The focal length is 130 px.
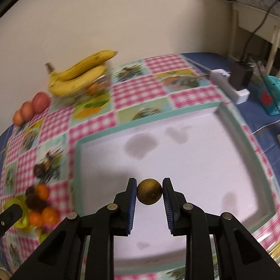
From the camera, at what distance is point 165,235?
0.482 feet

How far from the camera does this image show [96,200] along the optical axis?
192 mm

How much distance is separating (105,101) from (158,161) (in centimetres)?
20.2

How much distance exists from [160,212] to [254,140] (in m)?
0.229

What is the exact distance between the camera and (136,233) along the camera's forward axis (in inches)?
6.12

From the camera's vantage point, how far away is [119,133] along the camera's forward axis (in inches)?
9.35

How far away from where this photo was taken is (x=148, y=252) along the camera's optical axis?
13.7cm

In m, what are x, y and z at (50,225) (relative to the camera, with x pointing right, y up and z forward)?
(-0.169, -0.153, 0.165)

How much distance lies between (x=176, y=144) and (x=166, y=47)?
0.388 metres

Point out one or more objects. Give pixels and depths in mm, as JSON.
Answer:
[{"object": "white tray", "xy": [191, 163], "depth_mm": 195}, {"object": "small brown fruit", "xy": [149, 191], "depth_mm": 112}]

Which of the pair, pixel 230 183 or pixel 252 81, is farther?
pixel 252 81

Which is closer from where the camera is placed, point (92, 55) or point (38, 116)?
point (92, 55)

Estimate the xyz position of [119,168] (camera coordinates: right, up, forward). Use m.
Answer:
(-0.035, -0.046, 0.215)

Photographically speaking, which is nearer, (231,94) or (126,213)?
(126,213)

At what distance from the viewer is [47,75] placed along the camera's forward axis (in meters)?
0.367

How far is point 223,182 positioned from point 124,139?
7.34 inches

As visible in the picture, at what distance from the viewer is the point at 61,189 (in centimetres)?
21.7

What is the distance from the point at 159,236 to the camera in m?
0.148
